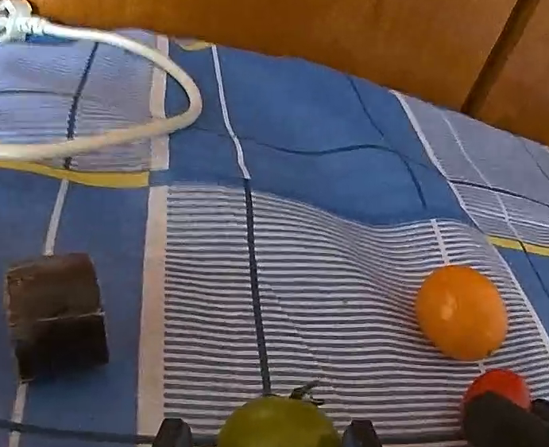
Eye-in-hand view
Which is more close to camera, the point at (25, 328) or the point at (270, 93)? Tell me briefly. The point at (25, 328) is in front.
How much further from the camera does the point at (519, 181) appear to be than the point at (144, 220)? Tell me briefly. Around 13.5 cm deeper.
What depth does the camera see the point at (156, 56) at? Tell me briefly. Around 26.7 cm.
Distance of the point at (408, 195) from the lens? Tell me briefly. The point at (408, 195) sits about 24.1 cm away.
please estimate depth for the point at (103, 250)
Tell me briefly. I'd estimate 16.9 cm.
